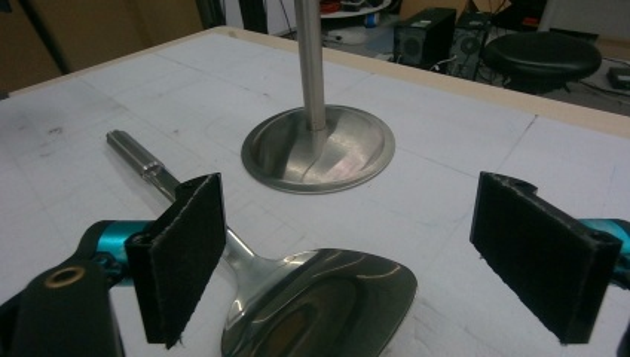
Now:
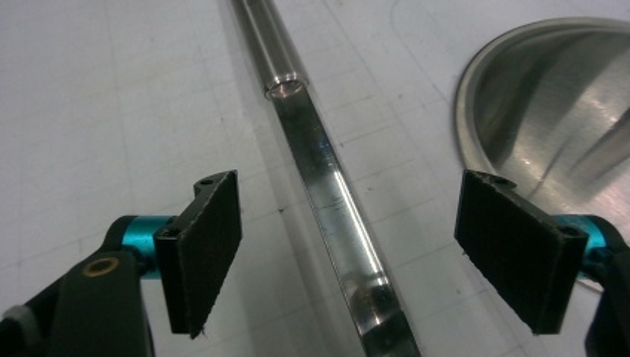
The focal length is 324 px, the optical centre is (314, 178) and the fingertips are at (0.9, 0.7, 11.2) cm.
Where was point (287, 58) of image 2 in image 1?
[148, 157]
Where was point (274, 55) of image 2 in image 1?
[140, 158]
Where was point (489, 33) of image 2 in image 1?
[254, 125]
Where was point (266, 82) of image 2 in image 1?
[140, 171]
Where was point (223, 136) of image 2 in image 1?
[122, 205]
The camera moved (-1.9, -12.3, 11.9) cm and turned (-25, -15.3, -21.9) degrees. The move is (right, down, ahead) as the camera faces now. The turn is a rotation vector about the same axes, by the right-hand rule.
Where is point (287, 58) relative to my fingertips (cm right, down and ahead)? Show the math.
Same point in image 1: (148, 157)
Lens distortion: small
With the camera's turn undone = (148, 157) rotated by (25, 15.3, 21.9) degrees = (276, -39)
Parallax in y = -39 - 58 = -97 px
Pixels from centre = -39 - 178 = -217 px
Depth = (focal length · move down - pixels from centre · move ahead) / parallax = (324 · (-12.3) - (-217) · 11.9) / (-97) = (-3985.2 - (-2582.3)) / (-97) = -1402.9 / (-97) = 14.5 cm
Right of the camera = (x - centre x) · depth / focal length = (287 - 314) · 14.5 / 324 = -1.2 cm
Down from the camera = (y - centre y) · depth / focal length = (58 - 178) · 14.5 / 324 = -5.4 cm
From the fingertips = (right, down, depth) - fingertips = (-1.2, -5.4, 14.5) - (0.9, 0.7, 11.2) = (-2.1, -6.1, 3.3) cm
Between the fingers? no
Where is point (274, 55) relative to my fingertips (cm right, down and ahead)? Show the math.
Same point in image 1: (140, 158)
Lens distortion: small
With the camera's turn undone = (140, 158) rotated by (25, 15.3, 21.9) degrees = (268, -41)
Parallax in y = -41 - 55 = -96 px
Pixels from centre = -41 - 178 = -219 px
Depth = (focal length · move down - pixels from centre · move ahead) / parallax = (324 · (-12.3) - (-219) · 11.9) / (-96) = (-3985.2 - (-2606.1)) / (-96) = -1379.1 / (-96) = 14.4 cm
Right of the camera = (x - centre x) · depth / focal length = (274 - 314) · 14.4 / 324 = -1.8 cm
Down from the camera = (y - centre y) · depth / focal length = (55 - 178) · 14.4 / 324 = -5.5 cm
From the fingertips = (right, down, depth) - fingertips = (-1.8, -5.5, 14.4) - (0.9, 0.7, 11.2) = (-2.7, -6.2, 3.2) cm
Between the fingers? no
